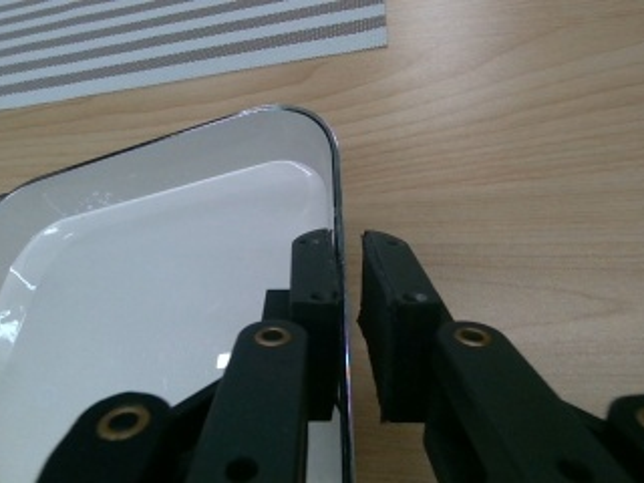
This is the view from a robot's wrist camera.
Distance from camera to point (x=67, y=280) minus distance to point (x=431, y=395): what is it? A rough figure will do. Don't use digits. ten centimetres
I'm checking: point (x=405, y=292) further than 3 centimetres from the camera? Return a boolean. true
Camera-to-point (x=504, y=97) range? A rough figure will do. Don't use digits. eighteen centimetres
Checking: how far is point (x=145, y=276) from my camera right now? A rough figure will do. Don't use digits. sixteen centimetres
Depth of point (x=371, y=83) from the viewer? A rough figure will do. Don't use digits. twenty centimetres
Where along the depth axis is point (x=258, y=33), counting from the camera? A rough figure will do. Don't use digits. twenty-five centimetres
